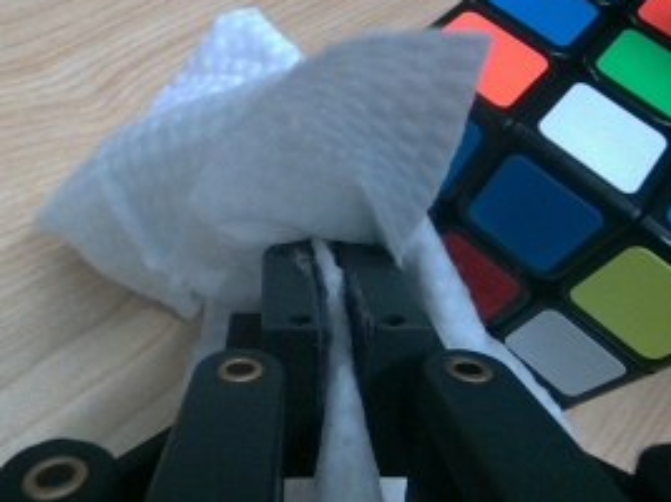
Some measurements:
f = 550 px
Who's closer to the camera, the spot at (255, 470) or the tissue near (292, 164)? The spot at (255, 470)
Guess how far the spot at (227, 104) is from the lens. 8.0 centimeters
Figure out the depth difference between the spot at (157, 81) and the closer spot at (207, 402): 7.6 centimeters
